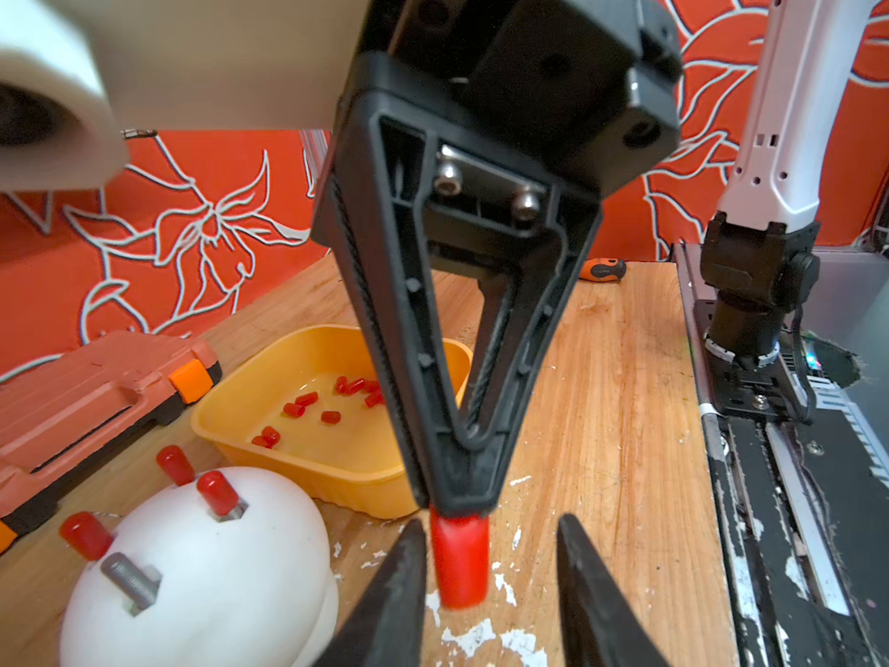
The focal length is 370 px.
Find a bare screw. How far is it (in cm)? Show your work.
Pixel: (120, 571)
Opposite edges: (109, 554), (154, 603)
Size in the image = sqrt((154 - 109)^2 + (603 - 554)^2) = 67 px
Real size: about 2.7 cm
Depth = focal length * real size / size in the image = 370 * 2.7 / 67 = 14.9 cm
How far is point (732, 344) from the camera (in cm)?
39.2
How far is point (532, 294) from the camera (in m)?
0.109
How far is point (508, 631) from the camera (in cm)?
23.2
